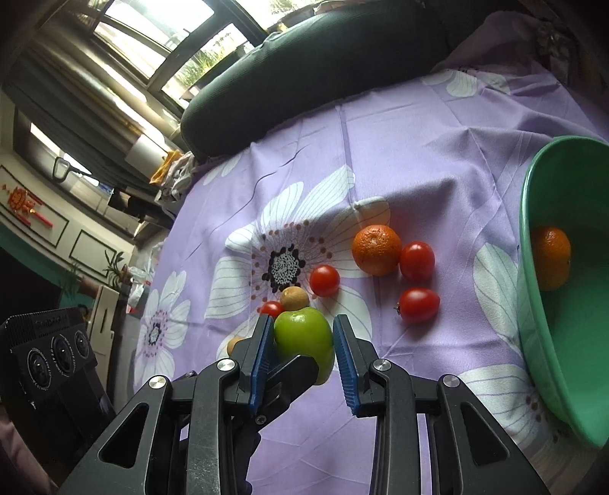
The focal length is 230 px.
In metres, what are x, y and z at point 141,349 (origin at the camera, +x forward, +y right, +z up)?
(0.372, -0.331, -0.181)

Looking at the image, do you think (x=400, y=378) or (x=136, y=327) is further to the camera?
(x=136, y=327)

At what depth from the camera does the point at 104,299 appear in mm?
1443

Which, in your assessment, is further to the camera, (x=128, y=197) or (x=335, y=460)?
(x=128, y=197)

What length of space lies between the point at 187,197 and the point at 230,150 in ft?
0.583

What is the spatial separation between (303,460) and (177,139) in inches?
54.95

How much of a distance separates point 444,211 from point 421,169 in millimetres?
59

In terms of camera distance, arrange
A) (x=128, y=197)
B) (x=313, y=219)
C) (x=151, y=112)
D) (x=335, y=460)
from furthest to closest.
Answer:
(x=128, y=197) > (x=151, y=112) > (x=313, y=219) > (x=335, y=460)

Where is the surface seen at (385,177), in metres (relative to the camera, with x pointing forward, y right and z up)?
(0.214, 0.082, 0.084)

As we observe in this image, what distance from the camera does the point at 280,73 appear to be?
0.396 metres

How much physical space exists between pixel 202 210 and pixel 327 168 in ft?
1.030

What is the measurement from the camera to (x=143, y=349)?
0.365 meters

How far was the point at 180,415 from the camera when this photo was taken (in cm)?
6.3

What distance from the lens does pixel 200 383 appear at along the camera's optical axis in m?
0.066

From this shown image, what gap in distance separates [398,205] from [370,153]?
113mm

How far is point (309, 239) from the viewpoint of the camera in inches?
9.28

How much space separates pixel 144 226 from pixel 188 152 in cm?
156.6

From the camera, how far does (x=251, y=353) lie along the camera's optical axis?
3.39 inches

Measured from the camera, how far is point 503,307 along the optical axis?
103 millimetres

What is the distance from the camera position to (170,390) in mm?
64

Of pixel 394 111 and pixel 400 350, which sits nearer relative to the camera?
pixel 400 350

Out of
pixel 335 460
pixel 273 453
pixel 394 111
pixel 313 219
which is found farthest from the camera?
pixel 394 111

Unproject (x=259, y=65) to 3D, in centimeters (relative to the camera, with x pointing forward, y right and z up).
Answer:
(39.3, -10.2, 45.0)
